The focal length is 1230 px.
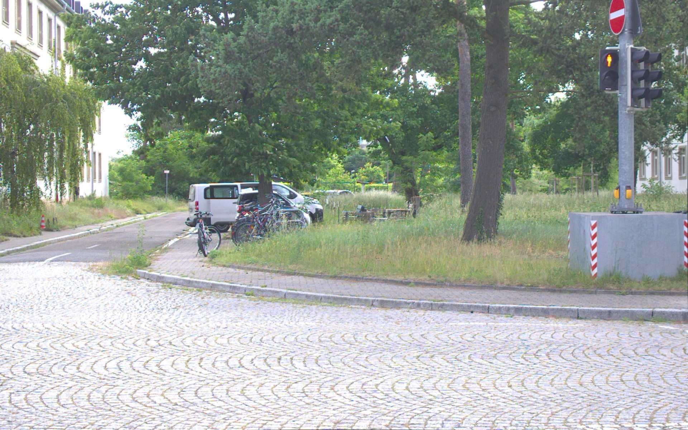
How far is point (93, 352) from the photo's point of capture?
11.2 meters

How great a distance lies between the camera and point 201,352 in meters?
11.2

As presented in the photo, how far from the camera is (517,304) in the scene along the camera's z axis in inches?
639

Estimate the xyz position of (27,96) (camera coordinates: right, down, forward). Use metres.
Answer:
(-11.94, -4.32, 46.69)

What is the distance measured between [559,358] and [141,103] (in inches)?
1060

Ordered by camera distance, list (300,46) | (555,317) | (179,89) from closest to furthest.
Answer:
(555,317) → (300,46) → (179,89)

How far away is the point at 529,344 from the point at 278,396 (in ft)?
11.9

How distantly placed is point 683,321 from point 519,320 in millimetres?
1971

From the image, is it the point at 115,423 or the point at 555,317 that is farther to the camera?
the point at 555,317

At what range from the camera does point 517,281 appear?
1792cm

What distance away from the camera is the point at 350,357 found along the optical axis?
11036 mm

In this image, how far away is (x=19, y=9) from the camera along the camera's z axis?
5727 centimetres

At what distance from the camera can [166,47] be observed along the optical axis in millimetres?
40084

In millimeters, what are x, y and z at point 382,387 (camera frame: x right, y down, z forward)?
(310, 1338, 9376)

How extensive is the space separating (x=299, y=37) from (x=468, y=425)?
1389 centimetres

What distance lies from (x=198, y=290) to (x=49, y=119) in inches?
1163

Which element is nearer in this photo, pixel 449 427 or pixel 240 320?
pixel 449 427

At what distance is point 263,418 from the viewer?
8.23 meters

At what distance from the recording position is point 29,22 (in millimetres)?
60137

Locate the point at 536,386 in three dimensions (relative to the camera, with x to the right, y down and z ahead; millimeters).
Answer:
(1501, 1348, 9455)

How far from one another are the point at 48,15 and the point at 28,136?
1805cm

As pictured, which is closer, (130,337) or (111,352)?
(111,352)

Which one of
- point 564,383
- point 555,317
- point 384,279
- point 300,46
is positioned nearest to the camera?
point 564,383
